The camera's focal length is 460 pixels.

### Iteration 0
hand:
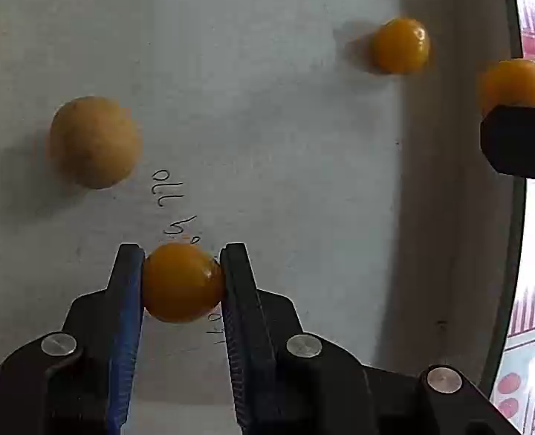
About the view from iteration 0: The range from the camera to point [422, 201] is 0.174 m.
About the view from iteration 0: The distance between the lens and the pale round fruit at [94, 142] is 0.121 m.

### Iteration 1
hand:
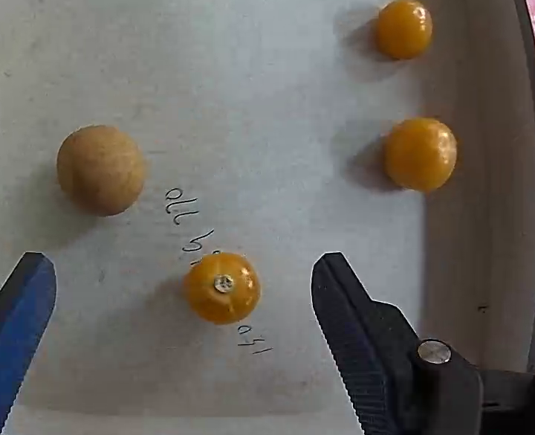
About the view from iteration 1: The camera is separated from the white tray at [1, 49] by 0.140 m.

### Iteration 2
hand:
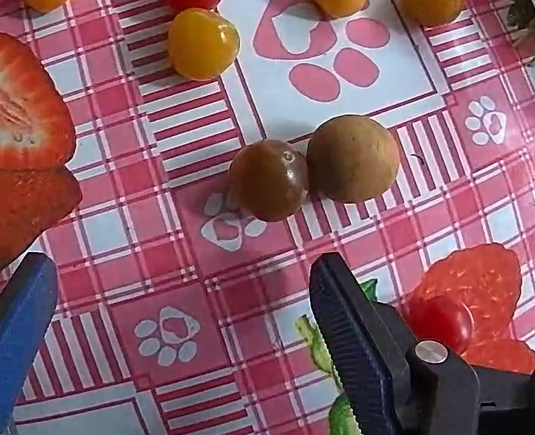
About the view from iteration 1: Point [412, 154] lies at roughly 0.144 m from the camera.

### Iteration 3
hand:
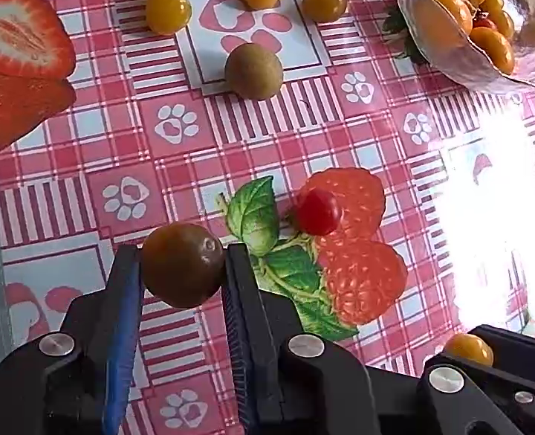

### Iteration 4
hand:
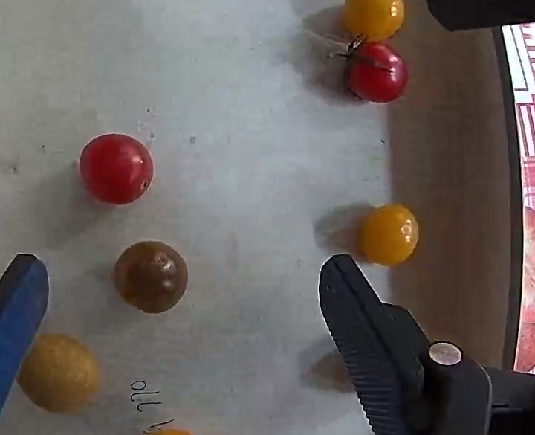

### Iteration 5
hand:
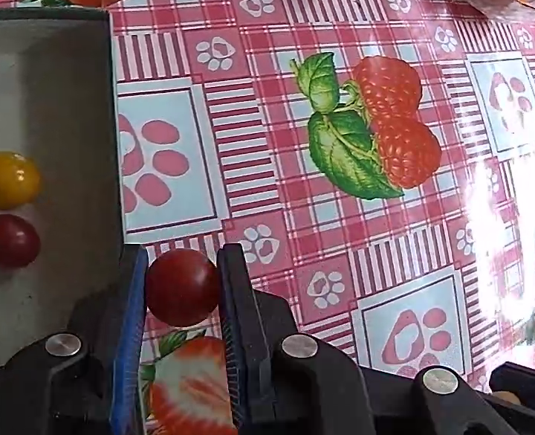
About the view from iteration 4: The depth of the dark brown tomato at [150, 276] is 0.133 m.
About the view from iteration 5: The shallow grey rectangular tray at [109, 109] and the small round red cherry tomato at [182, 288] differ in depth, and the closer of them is the small round red cherry tomato.
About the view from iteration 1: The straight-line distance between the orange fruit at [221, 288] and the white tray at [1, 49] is 0.118 m.
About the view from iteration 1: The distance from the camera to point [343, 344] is 0.104 m.
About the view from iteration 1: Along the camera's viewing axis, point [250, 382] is 0.155 m out.
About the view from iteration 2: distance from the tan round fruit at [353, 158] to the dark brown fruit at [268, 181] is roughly 0.024 m
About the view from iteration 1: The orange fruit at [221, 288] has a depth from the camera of 0.133 m.
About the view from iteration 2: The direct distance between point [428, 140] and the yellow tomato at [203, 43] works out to 0.082 m.
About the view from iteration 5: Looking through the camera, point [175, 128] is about 0.205 m away.
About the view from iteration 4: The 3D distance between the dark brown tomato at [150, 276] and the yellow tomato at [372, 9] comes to 0.119 m.
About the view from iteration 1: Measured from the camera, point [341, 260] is 0.115 m away.
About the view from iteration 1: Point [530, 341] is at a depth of 0.143 m.
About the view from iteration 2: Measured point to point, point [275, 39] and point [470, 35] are 0.079 m apart.
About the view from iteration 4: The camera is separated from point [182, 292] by 0.143 m.
